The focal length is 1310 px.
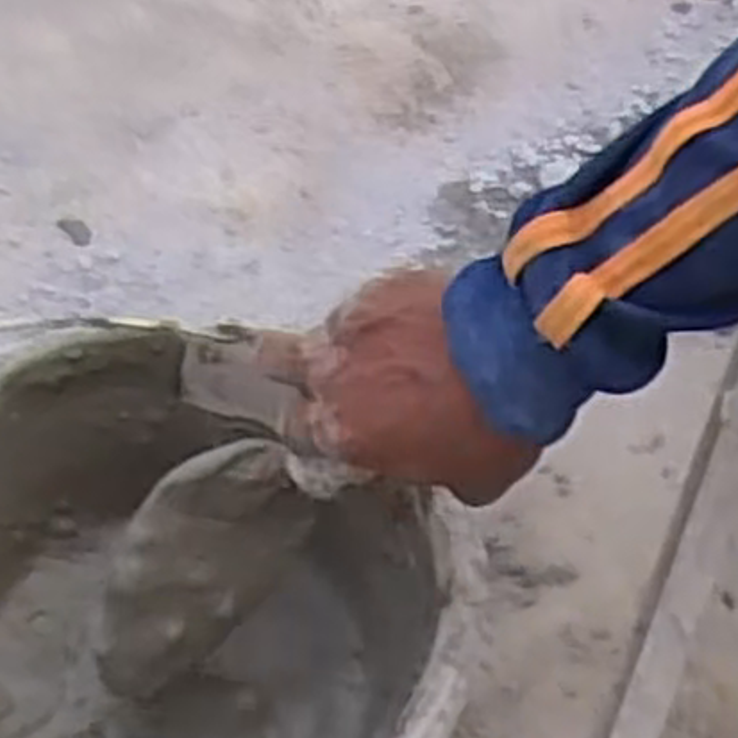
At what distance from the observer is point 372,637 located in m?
0.73

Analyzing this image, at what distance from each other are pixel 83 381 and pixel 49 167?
384 mm

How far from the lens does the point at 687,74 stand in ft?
3.73

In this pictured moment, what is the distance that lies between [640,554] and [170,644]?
1.089 feet

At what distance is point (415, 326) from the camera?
48.6 cm

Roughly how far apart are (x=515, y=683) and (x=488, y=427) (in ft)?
1.19

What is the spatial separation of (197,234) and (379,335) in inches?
20.27

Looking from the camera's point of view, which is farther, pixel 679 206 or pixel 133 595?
pixel 133 595

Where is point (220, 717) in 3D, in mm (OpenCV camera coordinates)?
(-76, 175, 681)

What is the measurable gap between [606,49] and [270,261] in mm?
386

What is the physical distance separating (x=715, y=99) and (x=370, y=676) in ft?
1.38

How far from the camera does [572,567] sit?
0.82 m

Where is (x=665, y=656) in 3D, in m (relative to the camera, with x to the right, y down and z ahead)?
(0.125, 0.120, 0.572)

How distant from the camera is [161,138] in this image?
1044 mm

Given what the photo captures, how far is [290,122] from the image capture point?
41.86 inches

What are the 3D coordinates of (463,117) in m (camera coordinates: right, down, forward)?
(0.078, -0.210, 1.076)

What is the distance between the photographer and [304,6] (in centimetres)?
115.9

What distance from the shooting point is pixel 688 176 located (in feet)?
1.32

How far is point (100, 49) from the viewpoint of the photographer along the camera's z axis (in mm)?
1104
